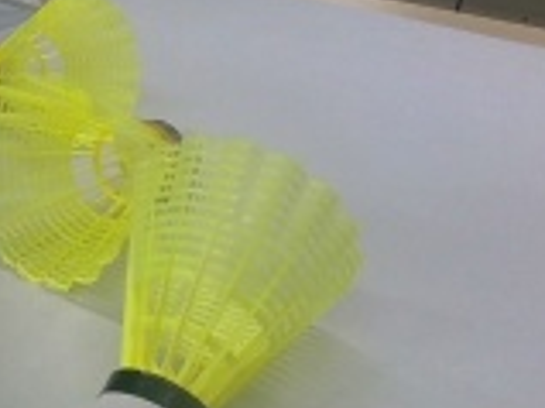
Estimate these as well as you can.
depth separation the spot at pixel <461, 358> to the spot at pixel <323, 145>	10.2 centimetres.
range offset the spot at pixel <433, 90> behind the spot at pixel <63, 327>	16.1 centimetres.
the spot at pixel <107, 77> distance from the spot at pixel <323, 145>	9.8 centimetres.
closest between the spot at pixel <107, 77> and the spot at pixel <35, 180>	The spot at pixel <35, 180>.
